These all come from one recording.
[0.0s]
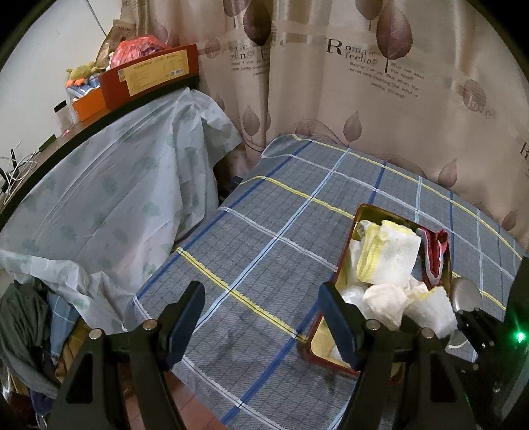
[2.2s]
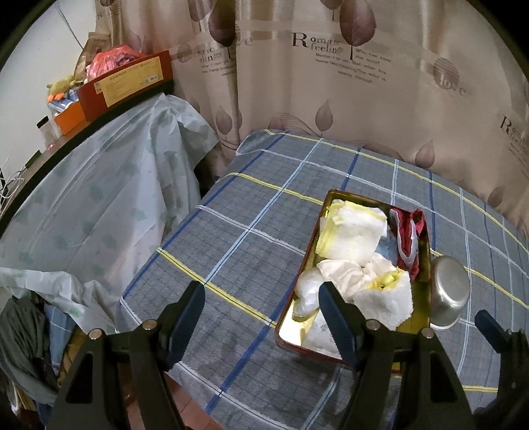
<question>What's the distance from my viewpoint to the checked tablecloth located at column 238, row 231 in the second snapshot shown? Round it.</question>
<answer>32 centimetres</answer>
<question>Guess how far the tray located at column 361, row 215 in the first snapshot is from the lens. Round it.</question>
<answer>28 centimetres</answer>
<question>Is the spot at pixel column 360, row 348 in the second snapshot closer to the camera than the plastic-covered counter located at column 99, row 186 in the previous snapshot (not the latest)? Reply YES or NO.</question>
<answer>YES</answer>
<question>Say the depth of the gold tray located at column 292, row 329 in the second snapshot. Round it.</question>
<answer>22 centimetres</answer>
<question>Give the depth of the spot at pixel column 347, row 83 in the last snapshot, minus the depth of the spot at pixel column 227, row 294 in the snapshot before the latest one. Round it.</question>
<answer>9 centimetres</answer>
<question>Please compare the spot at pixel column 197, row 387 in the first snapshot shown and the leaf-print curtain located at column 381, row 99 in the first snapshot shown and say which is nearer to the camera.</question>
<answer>the spot at pixel column 197, row 387 in the first snapshot shown</answer>
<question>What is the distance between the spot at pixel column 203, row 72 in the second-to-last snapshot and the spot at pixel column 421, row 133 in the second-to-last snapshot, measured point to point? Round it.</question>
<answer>71 centimetres</answer>
